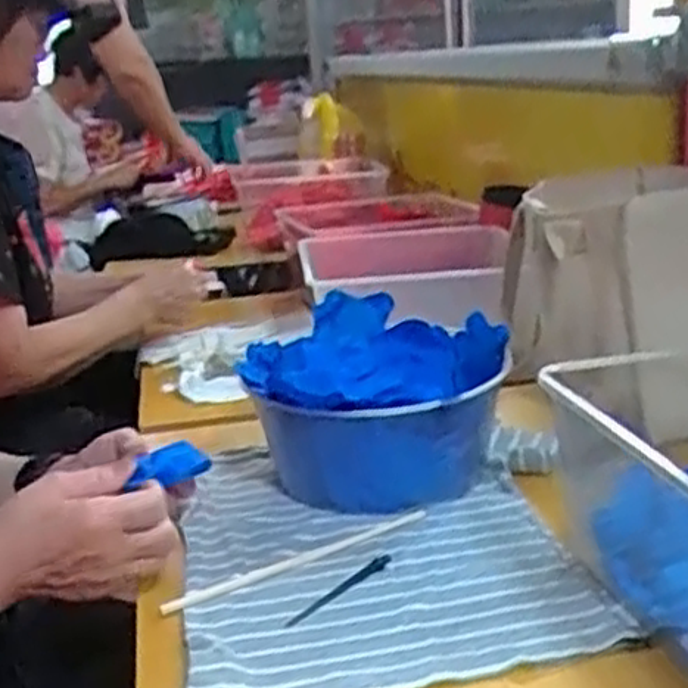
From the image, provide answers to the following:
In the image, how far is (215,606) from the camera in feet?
2.278

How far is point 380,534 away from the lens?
78.5 cm

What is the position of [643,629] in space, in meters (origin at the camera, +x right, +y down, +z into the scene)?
(0.196, 0.187, 0.649)

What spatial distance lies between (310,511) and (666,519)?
31.0 centimetres

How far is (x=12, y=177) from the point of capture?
245.7 centimetres

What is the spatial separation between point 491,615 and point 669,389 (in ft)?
1.487

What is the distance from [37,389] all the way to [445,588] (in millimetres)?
872

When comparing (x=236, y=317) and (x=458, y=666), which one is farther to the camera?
(x=236, y=317)

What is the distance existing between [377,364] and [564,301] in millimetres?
238

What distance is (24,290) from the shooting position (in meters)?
1.557

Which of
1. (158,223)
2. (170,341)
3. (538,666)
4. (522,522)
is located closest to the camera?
(538,666)

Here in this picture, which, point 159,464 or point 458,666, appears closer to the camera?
point 458,666

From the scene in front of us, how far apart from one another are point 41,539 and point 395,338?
18.41 inches

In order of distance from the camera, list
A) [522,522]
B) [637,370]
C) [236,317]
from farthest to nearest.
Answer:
[236,317]
[637,370]
[522,522]

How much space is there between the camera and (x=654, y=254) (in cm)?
104.3

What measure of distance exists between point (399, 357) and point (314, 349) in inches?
4.74

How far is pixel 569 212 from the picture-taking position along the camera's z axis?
104.1 cm

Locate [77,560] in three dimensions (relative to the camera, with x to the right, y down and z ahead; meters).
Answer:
(-0.180, 0.146, 0.653)

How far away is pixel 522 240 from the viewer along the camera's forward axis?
1.159 meters

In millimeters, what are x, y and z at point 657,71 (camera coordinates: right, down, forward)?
(513, -446, 1639)

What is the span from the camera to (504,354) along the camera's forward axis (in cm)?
92.6

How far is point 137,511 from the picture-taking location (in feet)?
2.185

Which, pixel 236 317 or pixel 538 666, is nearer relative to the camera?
pixel 538 666
